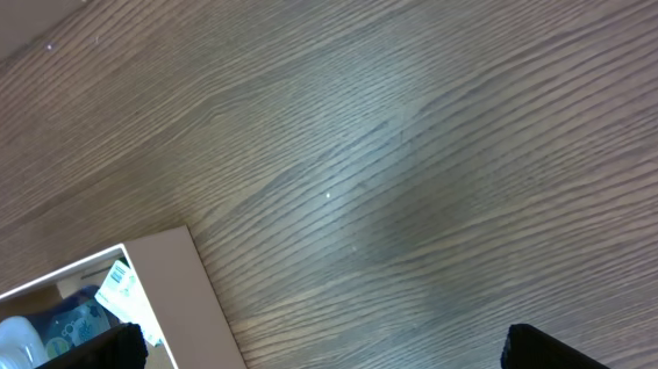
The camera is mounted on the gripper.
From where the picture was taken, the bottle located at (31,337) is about 0.329 meters away.
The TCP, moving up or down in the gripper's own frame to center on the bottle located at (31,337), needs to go 0.170 meters down.
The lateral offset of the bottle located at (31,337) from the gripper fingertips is 0.254 meters to the left.
